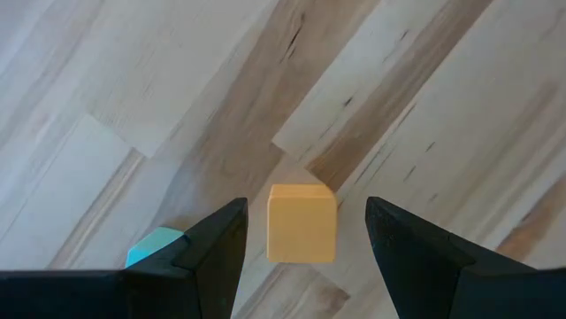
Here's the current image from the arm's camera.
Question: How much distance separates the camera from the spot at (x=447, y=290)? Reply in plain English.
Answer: The spot at (x=447, y=290) has a depth from the camera of 62 mm.

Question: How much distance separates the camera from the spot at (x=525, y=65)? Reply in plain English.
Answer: The spot at (x=525, y=65) has a depth from the camera of 149 mm.

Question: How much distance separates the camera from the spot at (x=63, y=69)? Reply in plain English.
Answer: The spot at (x=63, y=69) has a depth from the camera of 146 mm.

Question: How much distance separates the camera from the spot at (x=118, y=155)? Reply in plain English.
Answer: The spot at (x=118, y=155) has a depth from the camera of 150 mm.

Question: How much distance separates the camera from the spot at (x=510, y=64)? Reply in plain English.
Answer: The spot at (x=510, y=64) has a depth from the camera of 149 mm.

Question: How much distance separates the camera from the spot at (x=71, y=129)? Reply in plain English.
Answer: The spot at (x=71, y=129) has a depth from the camera of 149 mm.

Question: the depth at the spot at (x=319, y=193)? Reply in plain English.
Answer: In this image, the depth of the spot at (x=319, y=193) is roughly 131 mm.

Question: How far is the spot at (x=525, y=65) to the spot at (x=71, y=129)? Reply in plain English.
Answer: The real-world distance between the spot at (x=525, y=65) and the spot at (x=71, y=129) is approximately 242 mm.

